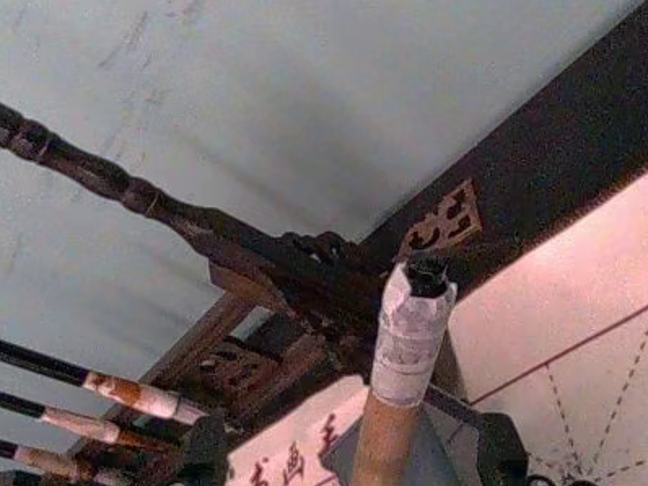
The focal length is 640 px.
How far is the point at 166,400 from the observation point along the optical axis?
0.988 ft

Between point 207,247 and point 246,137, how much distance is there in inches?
5.05

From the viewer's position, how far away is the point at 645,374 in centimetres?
22.3

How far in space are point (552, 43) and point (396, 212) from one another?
0.132m

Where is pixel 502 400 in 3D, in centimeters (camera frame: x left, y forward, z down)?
(-7.4, 26.7, 6.5)

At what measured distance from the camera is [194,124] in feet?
1.141

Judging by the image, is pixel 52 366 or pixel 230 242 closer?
pixel 230 242

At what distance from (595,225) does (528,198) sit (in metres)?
0.047

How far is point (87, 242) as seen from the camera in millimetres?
412

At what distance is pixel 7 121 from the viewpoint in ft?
0.673

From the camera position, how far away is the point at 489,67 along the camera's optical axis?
1.080 ft

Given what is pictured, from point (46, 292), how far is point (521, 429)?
33.6 cm

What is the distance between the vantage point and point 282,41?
314 mm

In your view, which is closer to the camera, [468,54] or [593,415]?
[593,415]

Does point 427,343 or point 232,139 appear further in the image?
point 232,139

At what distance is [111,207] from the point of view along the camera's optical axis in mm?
390

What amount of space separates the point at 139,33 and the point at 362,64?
111 millimetres

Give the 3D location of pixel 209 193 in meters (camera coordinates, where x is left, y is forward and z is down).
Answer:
(0.069, 0.385, -0.030)

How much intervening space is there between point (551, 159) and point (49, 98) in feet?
0.835

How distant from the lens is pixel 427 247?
1.144 feet

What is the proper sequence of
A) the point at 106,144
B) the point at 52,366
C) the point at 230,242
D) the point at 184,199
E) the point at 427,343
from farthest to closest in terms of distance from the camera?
the point at 184,199, the point at 106,144, the point at 52,366, the point at 230,242, the point at 427,343

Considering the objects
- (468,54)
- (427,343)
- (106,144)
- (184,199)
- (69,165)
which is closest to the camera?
(427,343)

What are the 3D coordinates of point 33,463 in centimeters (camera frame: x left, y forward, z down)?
(15.0, 33.1, 11.4)
